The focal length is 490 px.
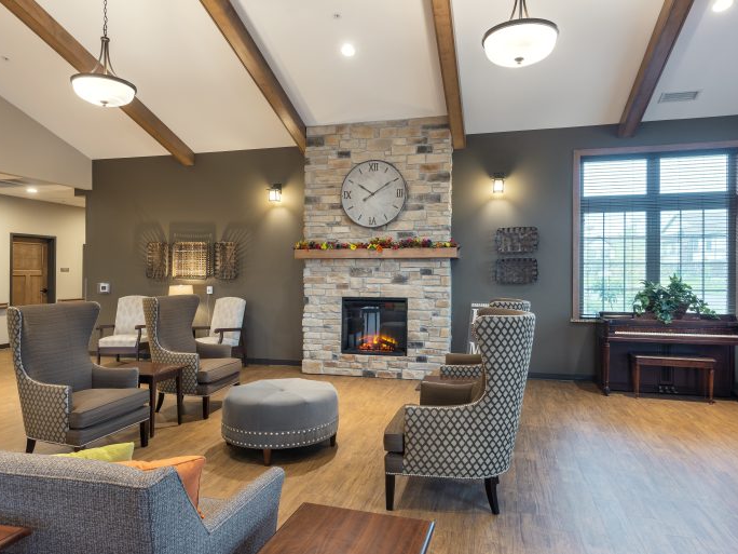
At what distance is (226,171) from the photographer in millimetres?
6855

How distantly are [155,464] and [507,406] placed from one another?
1806mm

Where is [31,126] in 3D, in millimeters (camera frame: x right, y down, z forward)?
(-4453, -1981, 6482)

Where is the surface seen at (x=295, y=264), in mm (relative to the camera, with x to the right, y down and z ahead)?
(-991, -173, 6584)

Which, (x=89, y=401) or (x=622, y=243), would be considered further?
(x=622, y=243)

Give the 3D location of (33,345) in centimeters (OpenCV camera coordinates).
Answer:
(-222, 45, 325)

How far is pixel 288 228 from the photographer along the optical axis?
6611mm

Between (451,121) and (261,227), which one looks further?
(261,227)

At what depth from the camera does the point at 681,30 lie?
14.2 ft

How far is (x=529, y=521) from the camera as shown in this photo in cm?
256

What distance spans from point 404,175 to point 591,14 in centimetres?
248

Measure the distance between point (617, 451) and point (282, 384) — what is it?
249 centimetres

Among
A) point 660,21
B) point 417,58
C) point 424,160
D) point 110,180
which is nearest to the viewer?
point 660,21

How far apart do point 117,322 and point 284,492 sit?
496cm

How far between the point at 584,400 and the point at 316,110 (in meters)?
4.40

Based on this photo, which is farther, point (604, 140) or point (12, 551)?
point (604, 140)

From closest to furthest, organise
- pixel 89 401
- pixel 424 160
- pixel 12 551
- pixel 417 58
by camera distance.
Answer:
pixel 12 551 < pixel 89 401 < pixel 417 58 < pixel 424 160

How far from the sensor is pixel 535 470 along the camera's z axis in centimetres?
321

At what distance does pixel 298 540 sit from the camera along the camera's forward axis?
1.29 m

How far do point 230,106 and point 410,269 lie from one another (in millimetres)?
2926

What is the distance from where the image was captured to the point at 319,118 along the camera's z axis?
19.9 ft

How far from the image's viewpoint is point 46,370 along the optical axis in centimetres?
329

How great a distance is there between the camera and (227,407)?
3402mm
